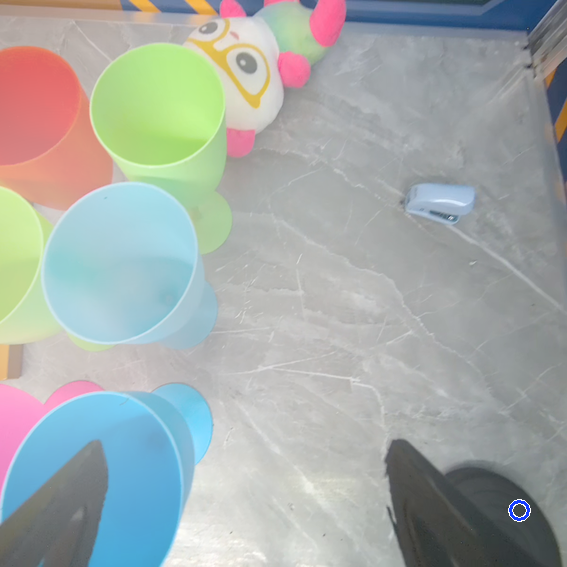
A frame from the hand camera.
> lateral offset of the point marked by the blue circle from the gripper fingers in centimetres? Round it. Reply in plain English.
The horizontal offset in the image from the tool tip to the point marked by the blue circle is 23 cm right.
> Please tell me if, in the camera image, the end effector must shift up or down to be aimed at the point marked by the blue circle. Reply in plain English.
To face the point marked by the blue circle head-on, the arm should shift in its camera frame down.
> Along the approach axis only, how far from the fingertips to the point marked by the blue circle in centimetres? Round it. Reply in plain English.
The forward distance from the fingertips along the gripper's pointing direction to the point marked by the blue circle is 9 cm.
